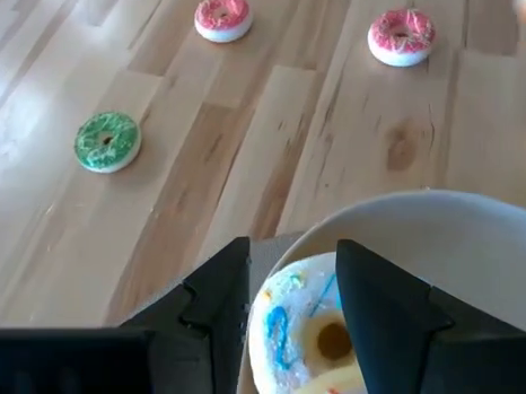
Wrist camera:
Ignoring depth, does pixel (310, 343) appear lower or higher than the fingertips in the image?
Lower
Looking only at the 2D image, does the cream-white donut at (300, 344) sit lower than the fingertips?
Yes
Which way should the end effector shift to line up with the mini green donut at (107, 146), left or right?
Left
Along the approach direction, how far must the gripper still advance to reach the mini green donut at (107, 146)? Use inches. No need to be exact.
About 6in
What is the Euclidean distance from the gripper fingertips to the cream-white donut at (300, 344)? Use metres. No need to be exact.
About 0.07m
